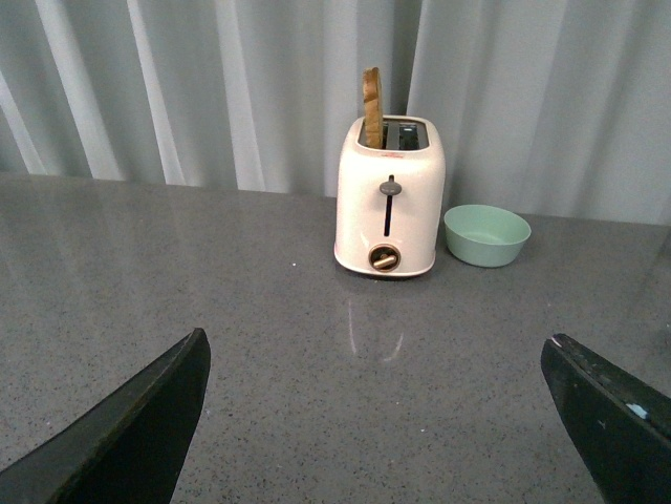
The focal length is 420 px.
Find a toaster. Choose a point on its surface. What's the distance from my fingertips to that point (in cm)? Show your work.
Where the fingertips would meet: at (371, 345), depth ~ 10.2 cm
Toaster: at (390, 186), depth ~ 45.4 cm
Ahead = object depth - fingertip depth = 45.4 - 10.2 = 35.2 cm
Right of the fingertips ~ 5.1 cm
Down from the fingertips ~ -9.8 cm
Distance = sqrt(ahead**2 + right**2 + down**2) = sqrt(35.2**2 + 5.1**2 + (-9.8)**2) = 36.9 cm
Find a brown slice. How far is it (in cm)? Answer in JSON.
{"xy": [371, 74], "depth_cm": 50.8}
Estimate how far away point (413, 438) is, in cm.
35.1
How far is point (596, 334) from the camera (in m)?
0.467
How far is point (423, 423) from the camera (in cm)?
36.3
